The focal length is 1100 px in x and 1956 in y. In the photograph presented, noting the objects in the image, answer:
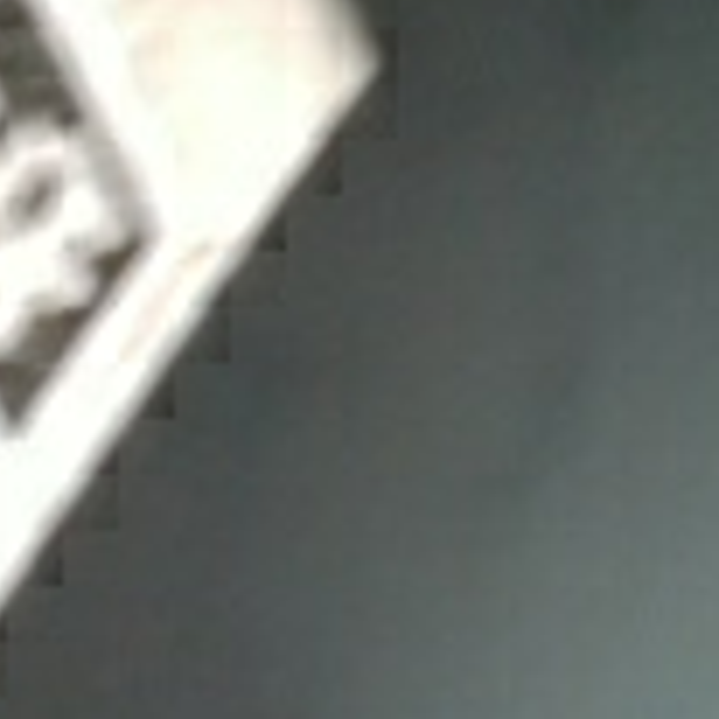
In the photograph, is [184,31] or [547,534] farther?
[547,534]

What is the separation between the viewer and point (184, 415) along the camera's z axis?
13.6cm

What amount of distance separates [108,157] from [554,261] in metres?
0.060

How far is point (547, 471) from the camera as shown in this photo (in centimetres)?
14.3

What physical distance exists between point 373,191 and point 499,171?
1.5 cm

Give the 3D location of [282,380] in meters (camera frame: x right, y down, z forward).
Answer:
(-0.010, 0.001, 0.137)

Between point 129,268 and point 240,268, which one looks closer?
point 129,268

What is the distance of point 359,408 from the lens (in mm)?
139

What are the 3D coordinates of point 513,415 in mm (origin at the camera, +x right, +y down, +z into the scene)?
(19, 4, 141)

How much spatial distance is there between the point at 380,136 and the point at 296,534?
0.030 m

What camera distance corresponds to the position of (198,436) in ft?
0.448

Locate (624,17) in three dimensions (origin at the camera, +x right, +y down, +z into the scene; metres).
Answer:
(0.032, -0.023, 0.135)

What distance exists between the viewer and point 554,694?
148mm

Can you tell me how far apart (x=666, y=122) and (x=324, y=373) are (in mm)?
45

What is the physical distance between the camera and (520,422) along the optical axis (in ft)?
0.464

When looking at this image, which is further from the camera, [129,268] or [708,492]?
[708,492]

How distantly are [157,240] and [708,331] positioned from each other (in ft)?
0.241

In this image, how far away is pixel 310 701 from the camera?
0.472ft

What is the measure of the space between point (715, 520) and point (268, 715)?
0.058 m

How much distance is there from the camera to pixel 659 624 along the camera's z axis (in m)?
0.148

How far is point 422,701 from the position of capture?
0.146 metres
